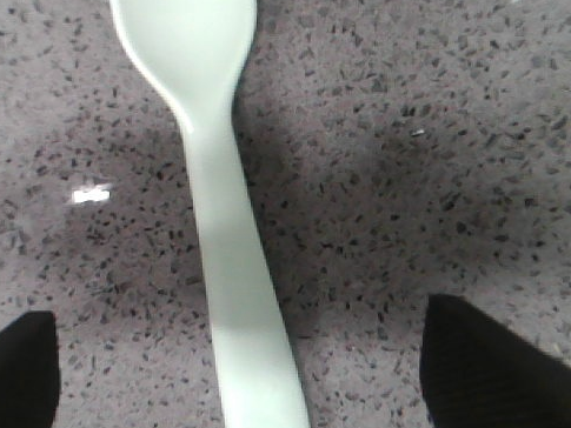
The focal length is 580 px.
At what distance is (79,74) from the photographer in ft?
0.46

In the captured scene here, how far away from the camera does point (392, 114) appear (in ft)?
0.47

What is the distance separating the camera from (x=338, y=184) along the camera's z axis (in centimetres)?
14.8

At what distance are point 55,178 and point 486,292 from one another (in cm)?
11.4

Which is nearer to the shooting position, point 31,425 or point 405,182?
point 31,425

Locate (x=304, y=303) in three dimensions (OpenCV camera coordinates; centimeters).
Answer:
(0.5, 2.3, 15.4)

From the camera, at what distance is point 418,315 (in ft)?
0.51

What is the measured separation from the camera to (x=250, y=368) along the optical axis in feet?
0.49

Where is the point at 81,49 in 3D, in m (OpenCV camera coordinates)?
(-0.049, -0.040, 0.138)

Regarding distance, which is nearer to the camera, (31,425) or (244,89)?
(31,425)

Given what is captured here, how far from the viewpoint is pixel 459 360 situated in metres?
0.11

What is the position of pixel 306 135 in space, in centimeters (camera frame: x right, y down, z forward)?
(0.5, -1.9, 14.5)

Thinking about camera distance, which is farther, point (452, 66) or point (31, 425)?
point (452, 66)

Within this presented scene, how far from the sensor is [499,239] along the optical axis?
0.499ft

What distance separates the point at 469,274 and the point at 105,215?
3.70 inches

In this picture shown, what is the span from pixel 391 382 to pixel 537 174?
6.5 cm

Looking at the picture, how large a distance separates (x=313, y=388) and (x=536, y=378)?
78mm

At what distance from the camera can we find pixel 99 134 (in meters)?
0.14

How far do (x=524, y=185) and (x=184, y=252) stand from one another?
0.09 meters

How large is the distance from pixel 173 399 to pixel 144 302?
0.03 meters

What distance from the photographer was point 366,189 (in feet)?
0.49
